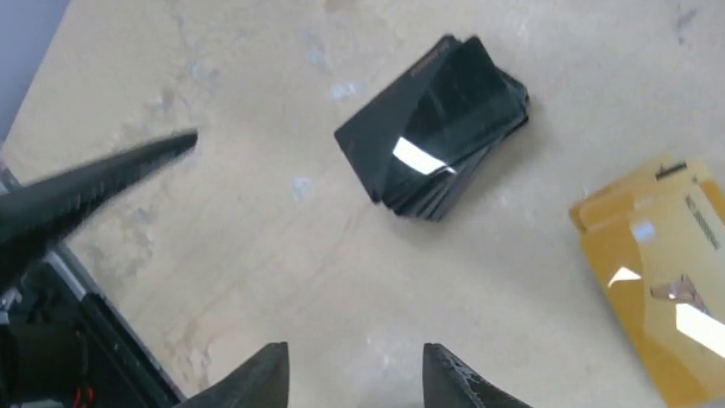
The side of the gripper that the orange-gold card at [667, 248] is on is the right.
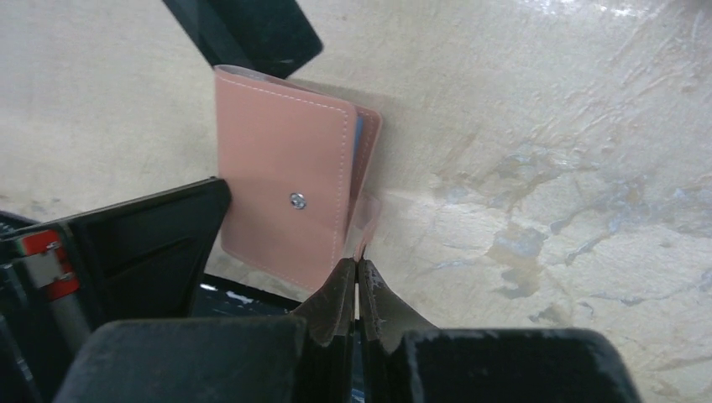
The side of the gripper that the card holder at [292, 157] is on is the left.
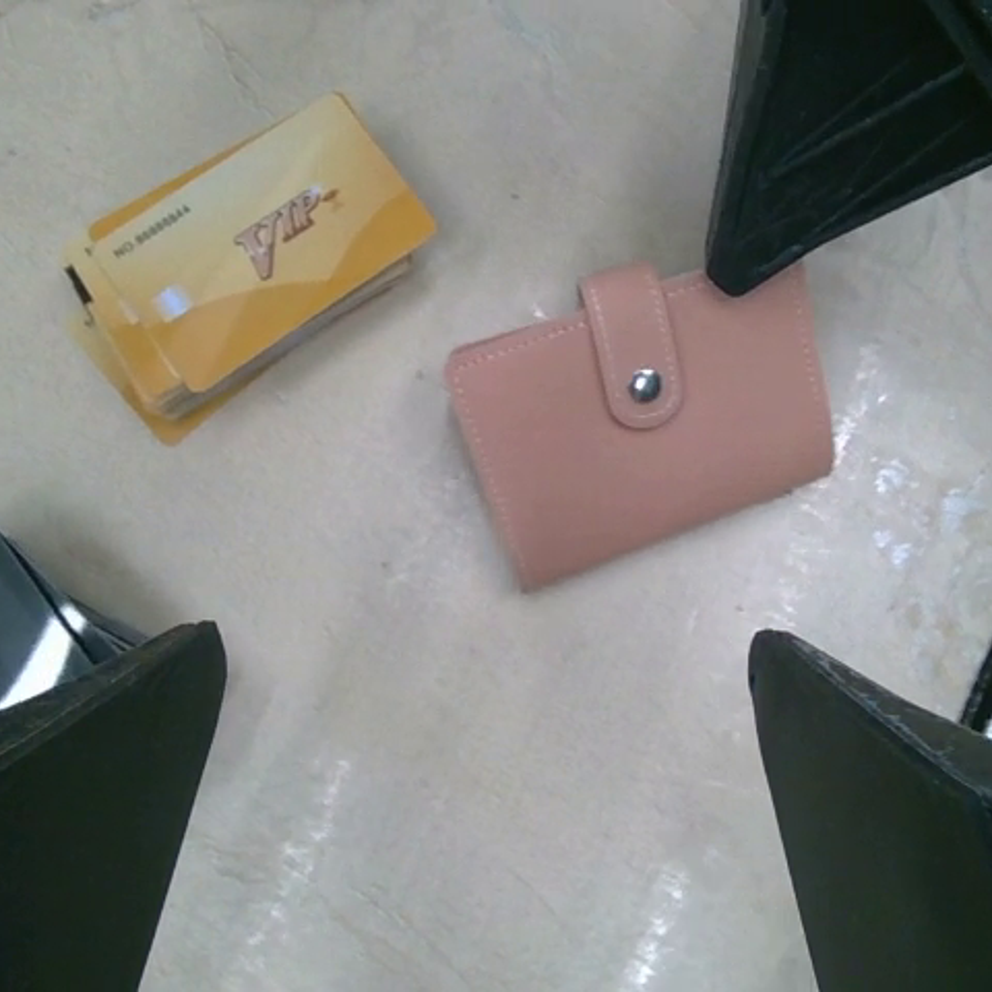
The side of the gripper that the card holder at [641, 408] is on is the right.
